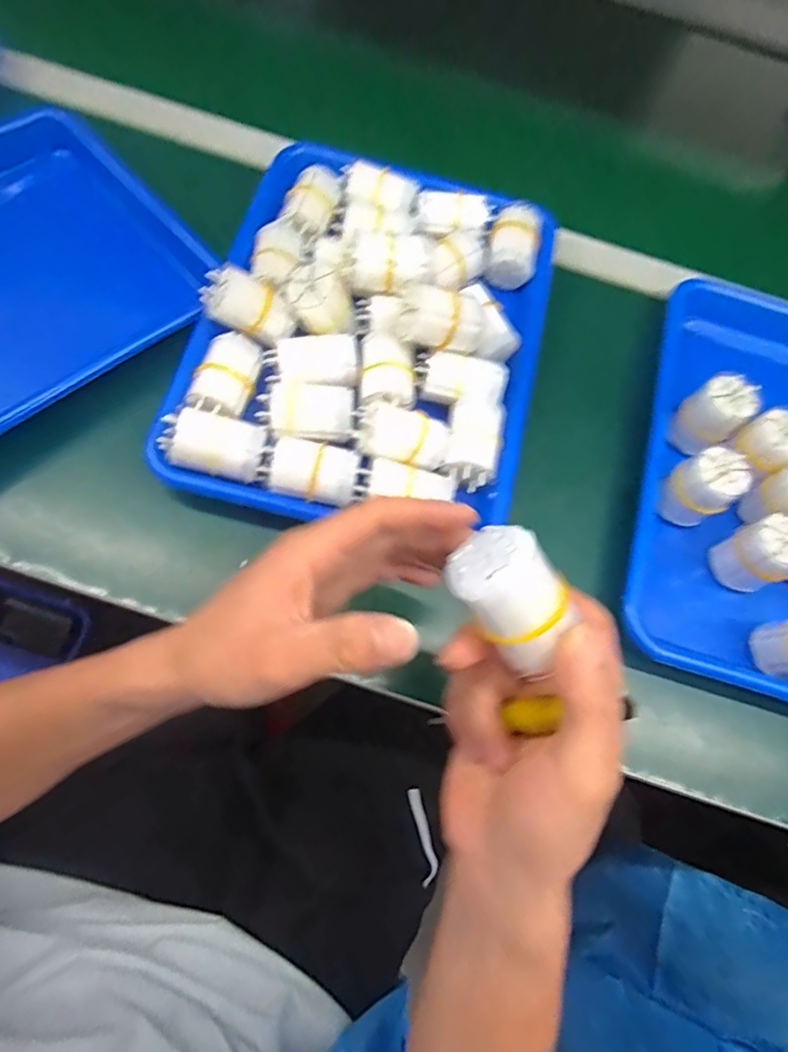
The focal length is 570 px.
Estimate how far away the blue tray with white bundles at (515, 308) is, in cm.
41.5
